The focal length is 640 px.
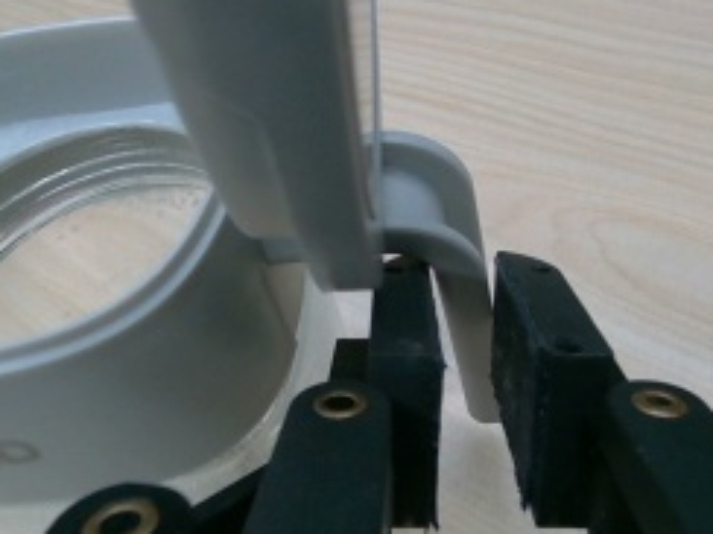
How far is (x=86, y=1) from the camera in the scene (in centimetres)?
36.1

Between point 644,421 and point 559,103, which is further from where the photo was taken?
point 559,103

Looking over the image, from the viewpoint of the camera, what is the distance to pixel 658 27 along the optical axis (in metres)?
0.263

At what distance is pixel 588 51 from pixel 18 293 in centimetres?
23.9

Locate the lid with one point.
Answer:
(255, 77)

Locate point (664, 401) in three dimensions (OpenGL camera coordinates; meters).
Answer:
(0.035, -0.015, -0.069)

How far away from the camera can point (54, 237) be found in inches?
9.45

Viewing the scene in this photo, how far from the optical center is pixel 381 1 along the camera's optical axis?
0.312 m

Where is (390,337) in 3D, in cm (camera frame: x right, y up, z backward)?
(0.4, -0.9, -7.9)

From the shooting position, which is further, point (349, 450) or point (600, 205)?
point (600, 205)

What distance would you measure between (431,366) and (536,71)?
215 millimetres

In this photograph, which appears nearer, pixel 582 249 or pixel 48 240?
pixel 582 249

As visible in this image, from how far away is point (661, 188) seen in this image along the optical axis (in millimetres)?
207

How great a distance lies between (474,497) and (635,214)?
0.108 m

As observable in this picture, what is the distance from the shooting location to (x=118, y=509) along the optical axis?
0.061m

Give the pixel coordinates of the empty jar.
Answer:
(7,354)

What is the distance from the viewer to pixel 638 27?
26.6 centimetres

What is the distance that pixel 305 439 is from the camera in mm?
65

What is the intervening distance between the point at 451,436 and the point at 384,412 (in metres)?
0.102
